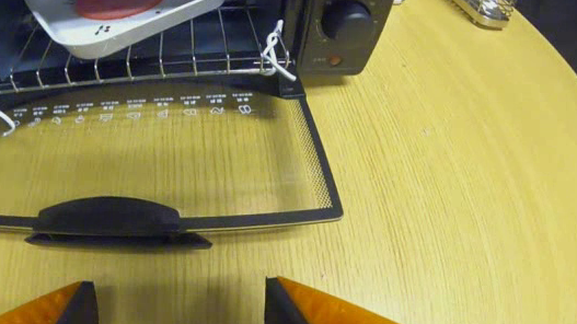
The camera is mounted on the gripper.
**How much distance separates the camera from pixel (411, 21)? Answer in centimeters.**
41.0 centimeters.

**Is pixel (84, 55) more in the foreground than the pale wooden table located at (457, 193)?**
Yes.

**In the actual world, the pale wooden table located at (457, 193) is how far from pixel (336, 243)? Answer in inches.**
4.5 inches.

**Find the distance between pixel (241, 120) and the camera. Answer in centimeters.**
27.1 centimeters.

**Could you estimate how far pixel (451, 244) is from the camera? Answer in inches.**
9.1 inches.

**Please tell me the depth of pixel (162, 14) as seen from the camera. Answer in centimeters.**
20.7 centimeters.

